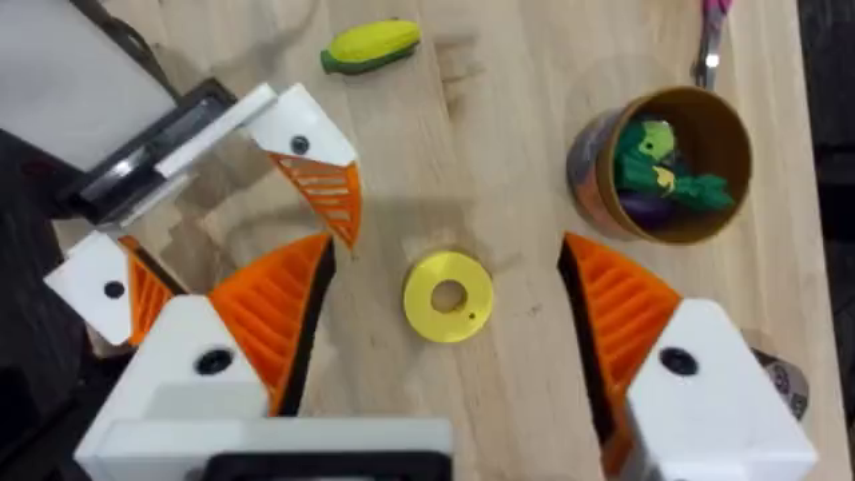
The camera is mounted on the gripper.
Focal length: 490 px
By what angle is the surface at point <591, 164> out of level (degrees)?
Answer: 84 degrees
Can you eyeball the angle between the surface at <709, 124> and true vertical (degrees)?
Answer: 6 degrees
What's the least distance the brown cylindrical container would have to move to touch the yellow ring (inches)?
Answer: 4.3 inches
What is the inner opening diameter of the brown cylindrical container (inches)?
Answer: 5.3 inches
